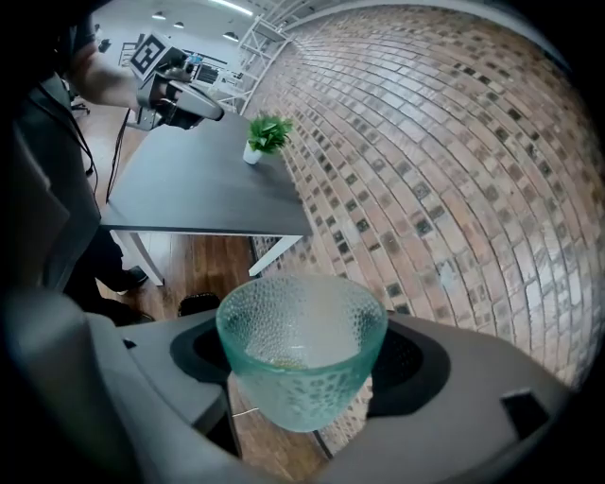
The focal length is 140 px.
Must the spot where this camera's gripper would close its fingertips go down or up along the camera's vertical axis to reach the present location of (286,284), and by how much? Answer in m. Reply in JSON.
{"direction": "up", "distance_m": 0.020}

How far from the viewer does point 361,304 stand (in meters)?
0.084

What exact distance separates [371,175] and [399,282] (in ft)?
1.322

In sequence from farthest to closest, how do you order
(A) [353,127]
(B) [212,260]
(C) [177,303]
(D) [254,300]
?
1. (B) [212,260]
2. (C) [177,303]
3. (A) [353,127]
4. (D) [254,300]

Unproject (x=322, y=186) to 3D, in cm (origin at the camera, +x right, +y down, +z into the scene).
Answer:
(9.8, -25.3, 67.0)

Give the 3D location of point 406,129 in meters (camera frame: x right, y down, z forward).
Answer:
(0.378, -0.397, 0.370)

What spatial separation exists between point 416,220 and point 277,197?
594mm

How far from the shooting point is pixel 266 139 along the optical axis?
534 mm

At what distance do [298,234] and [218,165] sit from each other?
480mm

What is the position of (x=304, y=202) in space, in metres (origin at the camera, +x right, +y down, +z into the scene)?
(0.012, -0.194, 0.763)

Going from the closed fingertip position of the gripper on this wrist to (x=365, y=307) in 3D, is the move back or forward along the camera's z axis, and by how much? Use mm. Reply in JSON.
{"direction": "back", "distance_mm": 26}

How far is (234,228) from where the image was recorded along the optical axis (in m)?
0.468

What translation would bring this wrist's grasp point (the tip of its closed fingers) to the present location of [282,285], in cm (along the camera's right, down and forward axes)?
(-0.8, -1.9, -0.8)

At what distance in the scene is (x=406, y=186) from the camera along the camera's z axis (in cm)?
40.1

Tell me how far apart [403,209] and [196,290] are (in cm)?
128.7

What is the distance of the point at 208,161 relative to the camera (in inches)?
20.27

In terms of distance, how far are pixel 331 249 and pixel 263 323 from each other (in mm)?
557

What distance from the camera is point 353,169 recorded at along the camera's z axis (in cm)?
54.8

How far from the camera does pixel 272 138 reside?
1.799ft

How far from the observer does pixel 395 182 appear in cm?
42.5

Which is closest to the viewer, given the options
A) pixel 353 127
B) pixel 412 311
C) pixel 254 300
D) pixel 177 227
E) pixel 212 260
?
pixel 254 300

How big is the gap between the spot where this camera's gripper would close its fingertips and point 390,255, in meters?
0.457

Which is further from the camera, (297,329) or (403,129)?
(403,129)

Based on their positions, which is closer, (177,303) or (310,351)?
(310,351)

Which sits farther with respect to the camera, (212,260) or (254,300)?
(212,260)

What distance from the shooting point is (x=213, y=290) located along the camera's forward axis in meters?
0.933

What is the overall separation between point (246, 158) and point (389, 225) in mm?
728
